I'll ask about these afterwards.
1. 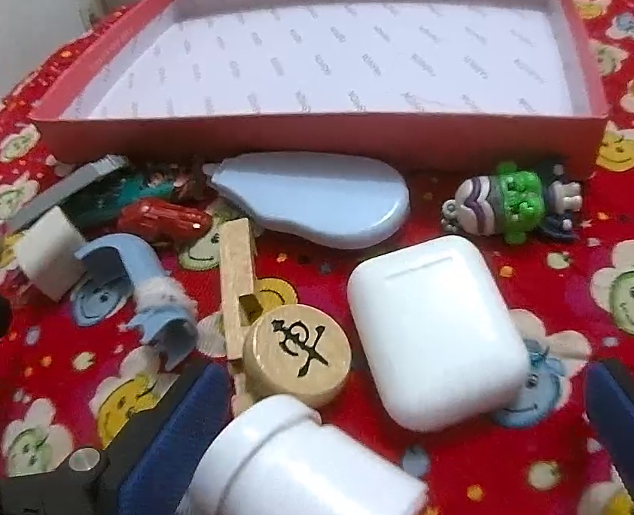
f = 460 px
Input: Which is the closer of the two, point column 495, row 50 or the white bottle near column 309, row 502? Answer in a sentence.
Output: The white bottle near column 309, row 502 is closer.
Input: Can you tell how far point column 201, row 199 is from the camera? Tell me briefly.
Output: Approximately 7.7 inches.
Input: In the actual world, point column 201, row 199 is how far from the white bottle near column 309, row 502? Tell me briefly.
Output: Around 5.5 inches, point to point.
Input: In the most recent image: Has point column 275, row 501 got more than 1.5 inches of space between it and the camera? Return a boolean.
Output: True
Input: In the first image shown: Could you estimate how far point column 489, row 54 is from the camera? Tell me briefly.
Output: Roughly 8.4 inches.
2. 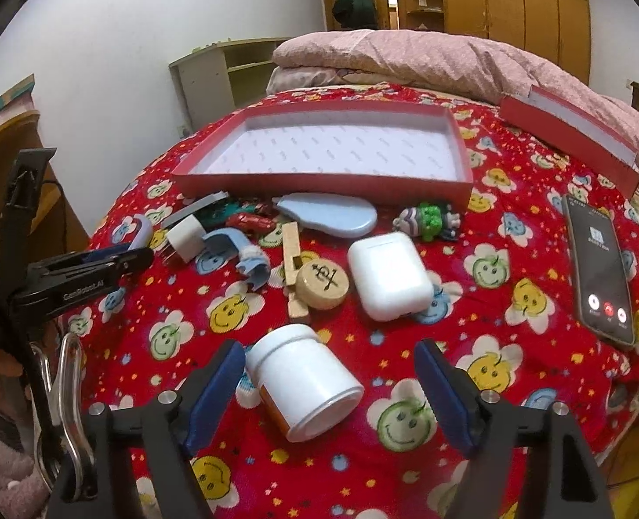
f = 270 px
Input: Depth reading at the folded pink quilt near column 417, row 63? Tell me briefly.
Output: 23.3 inches, roughly.
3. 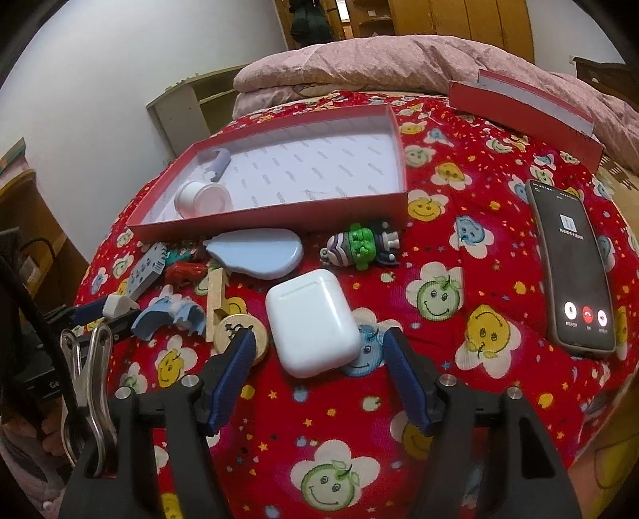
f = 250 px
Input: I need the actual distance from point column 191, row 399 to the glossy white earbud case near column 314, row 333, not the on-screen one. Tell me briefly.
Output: Approximately 2.6 inches.
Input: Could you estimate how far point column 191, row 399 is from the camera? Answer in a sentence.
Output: That's 2.5 inches.
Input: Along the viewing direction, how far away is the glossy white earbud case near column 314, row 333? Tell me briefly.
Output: Roughly 4.5 inches from the viewpoint.
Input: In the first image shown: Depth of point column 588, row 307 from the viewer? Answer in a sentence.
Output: That's 5.1 inches.
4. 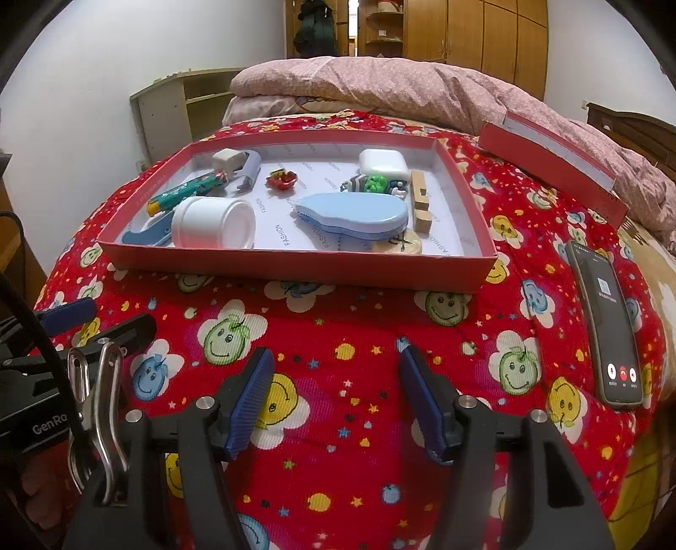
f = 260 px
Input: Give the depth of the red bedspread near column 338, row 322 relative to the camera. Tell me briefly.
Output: Somewhere near 5.3 inches.
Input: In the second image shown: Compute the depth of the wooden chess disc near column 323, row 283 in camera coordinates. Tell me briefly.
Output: 6.0 inches, roughly.
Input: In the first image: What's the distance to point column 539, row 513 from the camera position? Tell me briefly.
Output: Looks like 3.9 inches.
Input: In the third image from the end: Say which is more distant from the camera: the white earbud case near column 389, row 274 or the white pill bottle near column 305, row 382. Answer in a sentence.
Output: That's the white earbud case.
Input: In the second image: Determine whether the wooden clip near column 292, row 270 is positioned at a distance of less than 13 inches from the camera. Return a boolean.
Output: True
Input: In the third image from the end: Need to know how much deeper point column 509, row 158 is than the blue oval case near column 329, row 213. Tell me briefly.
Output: 1.9 inches, approximately.
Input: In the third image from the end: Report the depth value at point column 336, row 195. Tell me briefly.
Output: Maybe 8.2 inches.
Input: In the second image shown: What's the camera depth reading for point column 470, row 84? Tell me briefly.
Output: Depth: 21.7 inches.
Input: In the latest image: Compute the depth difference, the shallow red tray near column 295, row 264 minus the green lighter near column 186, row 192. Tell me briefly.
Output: Close to -2.2 inches.
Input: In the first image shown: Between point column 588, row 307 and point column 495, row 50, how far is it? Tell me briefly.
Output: Roughly 6.1 inches in a straight line.
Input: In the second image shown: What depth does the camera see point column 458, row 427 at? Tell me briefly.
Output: About 2.5 inches.
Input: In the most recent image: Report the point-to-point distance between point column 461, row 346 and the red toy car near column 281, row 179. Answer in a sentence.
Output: I'd say 7.2 inches.
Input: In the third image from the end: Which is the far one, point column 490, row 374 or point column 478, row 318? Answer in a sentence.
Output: It would be point column 478, row 318.
